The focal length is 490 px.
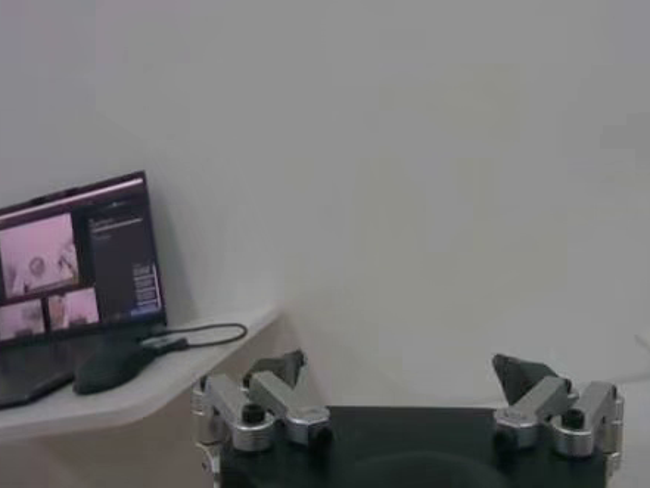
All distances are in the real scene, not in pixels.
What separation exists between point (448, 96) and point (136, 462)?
81.8 cm

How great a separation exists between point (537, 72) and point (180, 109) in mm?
548

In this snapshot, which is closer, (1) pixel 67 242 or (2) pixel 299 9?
(2) pixel 299 9

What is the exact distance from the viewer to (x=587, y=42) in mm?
612

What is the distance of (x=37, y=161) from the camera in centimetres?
89.8

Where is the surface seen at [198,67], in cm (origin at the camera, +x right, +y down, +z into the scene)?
(-19.7, -27.8, 78.8)

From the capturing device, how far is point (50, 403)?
545 millimetres

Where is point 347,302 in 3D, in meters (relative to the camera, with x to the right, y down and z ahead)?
(0.036, 0.091, 0.753)

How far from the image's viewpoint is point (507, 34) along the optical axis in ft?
2.108

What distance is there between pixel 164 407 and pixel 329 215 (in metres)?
0.448

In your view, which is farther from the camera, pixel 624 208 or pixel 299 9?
pixel 299 9

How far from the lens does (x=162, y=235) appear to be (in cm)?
83.7

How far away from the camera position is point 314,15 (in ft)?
2.372

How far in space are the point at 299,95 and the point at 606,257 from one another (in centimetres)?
50.4

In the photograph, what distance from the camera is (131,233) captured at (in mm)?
813

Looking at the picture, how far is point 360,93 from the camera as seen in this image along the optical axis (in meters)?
0.714

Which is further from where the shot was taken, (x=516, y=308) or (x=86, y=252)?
(x=86, y=252)

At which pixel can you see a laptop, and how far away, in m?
(62, 258), 0.857 m
